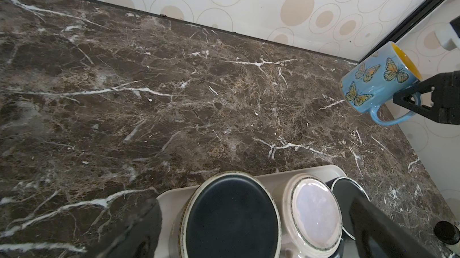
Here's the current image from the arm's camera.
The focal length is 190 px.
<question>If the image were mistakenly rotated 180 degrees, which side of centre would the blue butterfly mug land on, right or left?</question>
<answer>left</answer>
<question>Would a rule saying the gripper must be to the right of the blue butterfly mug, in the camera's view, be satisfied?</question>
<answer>no</answer>
